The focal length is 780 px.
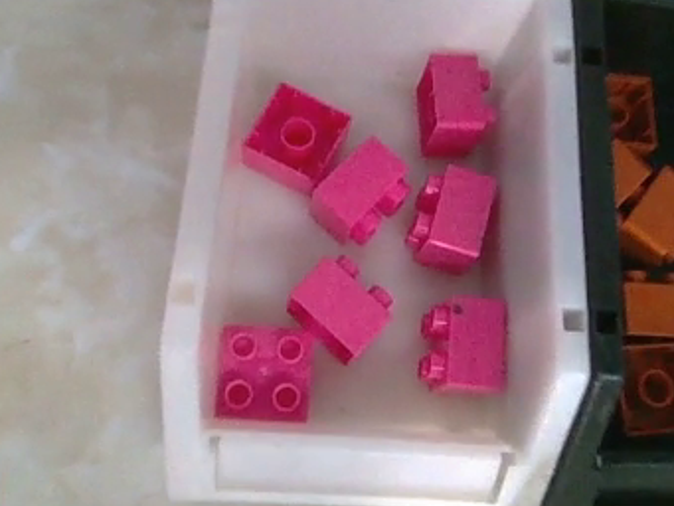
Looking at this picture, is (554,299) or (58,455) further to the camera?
(58,455)

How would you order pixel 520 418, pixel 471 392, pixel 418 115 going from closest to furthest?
pixel 520 418, pixel 471 392, pixel 418 115

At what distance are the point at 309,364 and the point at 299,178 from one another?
0.069m

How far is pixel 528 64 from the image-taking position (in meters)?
0.269

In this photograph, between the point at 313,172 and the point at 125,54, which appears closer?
the point at 313,172

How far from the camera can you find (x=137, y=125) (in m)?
0.316

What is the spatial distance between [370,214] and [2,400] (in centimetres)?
14.6

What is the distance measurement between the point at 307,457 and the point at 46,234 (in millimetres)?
135

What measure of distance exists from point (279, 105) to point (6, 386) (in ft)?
0.464

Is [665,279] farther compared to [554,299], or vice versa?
[665,279]

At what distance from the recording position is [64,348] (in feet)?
0.957

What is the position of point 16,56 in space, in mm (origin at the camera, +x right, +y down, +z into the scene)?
(-132, -81, 319)

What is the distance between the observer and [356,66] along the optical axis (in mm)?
312

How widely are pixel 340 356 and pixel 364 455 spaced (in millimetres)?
45

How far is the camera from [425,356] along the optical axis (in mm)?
286

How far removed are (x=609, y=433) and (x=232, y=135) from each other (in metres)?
0.164

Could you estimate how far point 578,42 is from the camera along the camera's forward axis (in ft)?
0.833

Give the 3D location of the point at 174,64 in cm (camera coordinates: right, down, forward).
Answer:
(-6.8, -7.9, 32.4)

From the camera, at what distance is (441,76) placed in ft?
0.972

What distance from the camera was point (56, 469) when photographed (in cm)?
28.1

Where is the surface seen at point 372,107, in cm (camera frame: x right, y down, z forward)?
(1.5, -6.1, 32.3)

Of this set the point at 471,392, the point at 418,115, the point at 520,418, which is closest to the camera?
the point at 520,418

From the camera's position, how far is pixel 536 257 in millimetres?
248
